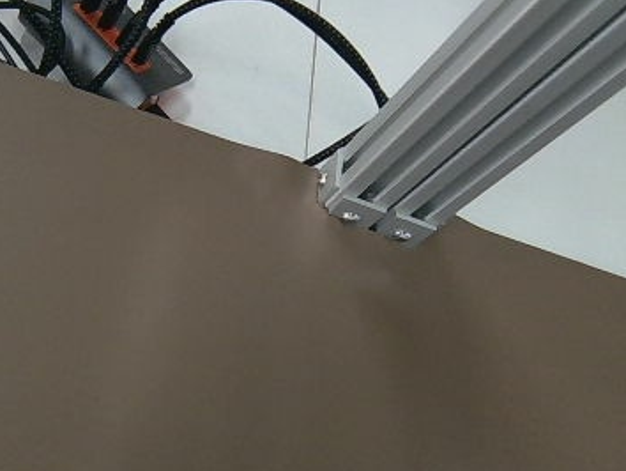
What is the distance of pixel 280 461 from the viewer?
0.380m

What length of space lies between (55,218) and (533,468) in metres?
0.284

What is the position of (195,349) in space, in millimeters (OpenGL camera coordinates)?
(-56, -54, -385)

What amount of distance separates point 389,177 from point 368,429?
0.427ft

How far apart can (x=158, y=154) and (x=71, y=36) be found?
118 millimetres

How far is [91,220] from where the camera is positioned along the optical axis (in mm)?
390

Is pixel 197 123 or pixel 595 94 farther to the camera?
pixel 197 123

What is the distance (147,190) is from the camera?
0.413 metres

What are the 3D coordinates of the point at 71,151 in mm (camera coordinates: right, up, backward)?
(-119, 42, -401)

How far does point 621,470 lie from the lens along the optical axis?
1.584 ft

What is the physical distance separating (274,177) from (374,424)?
142 millimetres

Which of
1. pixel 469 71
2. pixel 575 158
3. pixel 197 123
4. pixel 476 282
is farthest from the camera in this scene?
pixel 575 158

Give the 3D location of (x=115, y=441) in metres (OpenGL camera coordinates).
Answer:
(-0.085, -0.089, -0.346)

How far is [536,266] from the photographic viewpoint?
52.5 cm

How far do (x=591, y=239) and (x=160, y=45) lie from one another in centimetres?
38.7

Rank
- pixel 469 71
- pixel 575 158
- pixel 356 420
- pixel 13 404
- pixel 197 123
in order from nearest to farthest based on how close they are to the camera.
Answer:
pixel 13 404 → pixel 469 71 → pixel 356 420 → pixel 197 123 → pixel 575 158

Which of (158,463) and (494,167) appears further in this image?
(494,167)

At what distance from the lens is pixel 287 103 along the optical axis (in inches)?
23.57

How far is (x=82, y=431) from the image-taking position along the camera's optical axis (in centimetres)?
34.1

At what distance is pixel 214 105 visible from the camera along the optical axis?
56.2cm

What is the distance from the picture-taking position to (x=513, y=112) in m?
0.386

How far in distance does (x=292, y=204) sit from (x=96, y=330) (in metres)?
0.137

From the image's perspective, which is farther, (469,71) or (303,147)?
(303,147)
